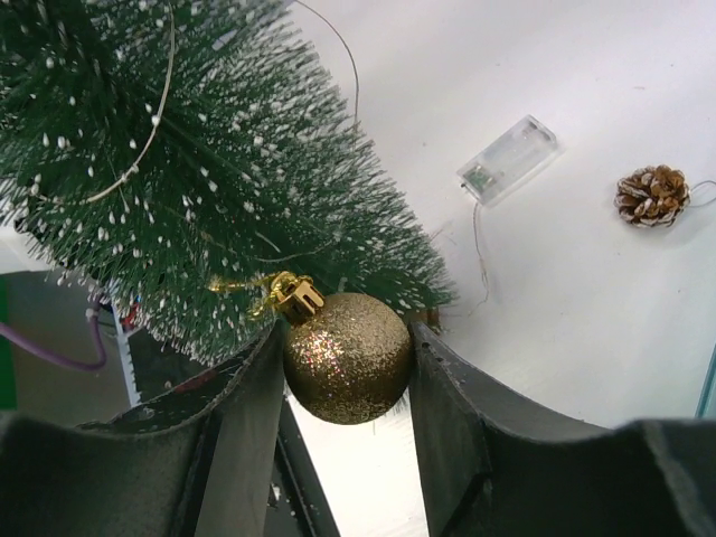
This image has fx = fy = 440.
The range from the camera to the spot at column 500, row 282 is 342 millimetres.
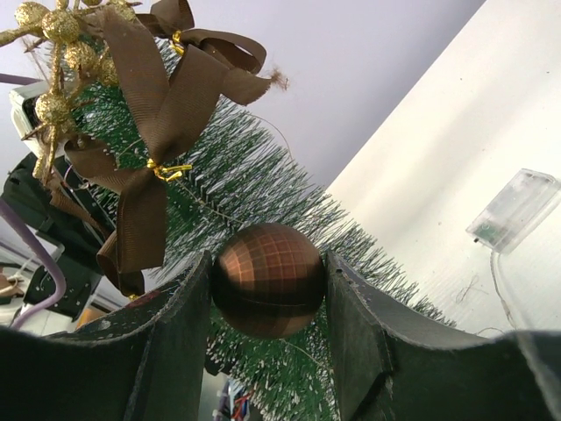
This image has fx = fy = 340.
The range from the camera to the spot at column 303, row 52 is 632 millimetres.
